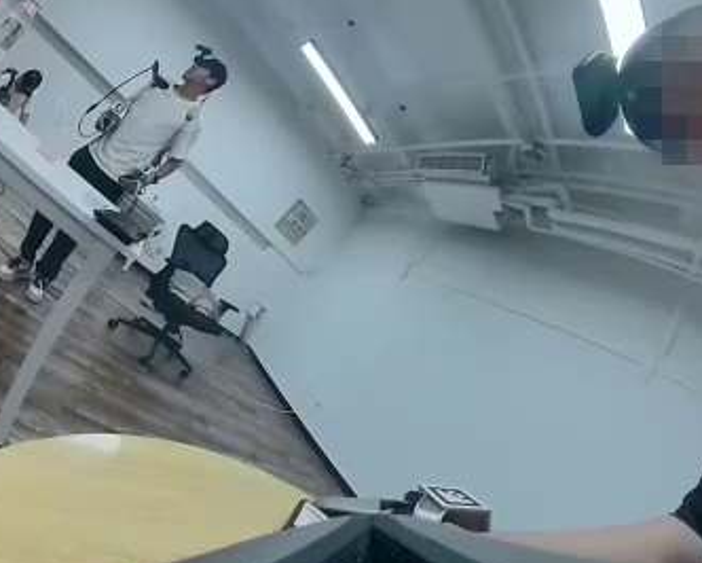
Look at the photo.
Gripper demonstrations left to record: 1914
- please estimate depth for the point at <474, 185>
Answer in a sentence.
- I'd say 3.17 m.
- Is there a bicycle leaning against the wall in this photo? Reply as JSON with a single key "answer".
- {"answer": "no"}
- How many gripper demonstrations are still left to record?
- 1914 demonstrations
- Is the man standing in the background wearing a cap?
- Yes, he is.
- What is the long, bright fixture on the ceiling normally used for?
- It is used to light up the room.
